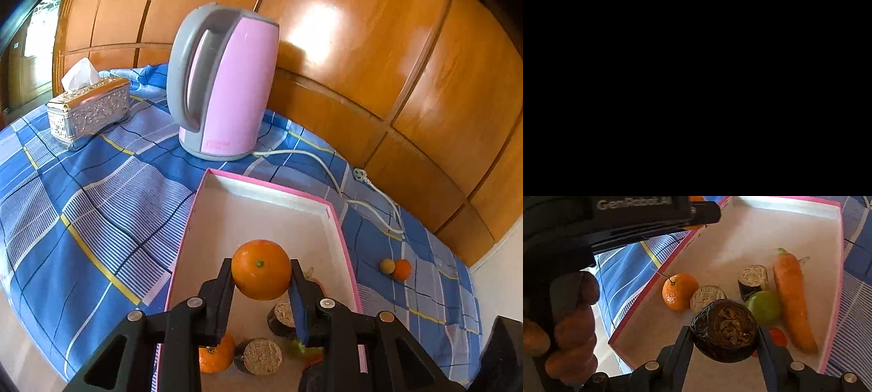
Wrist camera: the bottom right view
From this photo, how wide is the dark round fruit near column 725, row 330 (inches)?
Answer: roughly 1.6 in
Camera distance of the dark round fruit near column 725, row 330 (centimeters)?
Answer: roughly 10.5 cm
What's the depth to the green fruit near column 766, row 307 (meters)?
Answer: roughly 0.146 m
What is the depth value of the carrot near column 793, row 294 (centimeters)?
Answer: roughly 15.2 cm
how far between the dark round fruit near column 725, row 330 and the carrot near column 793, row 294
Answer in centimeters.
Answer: roughly 7.7 cm
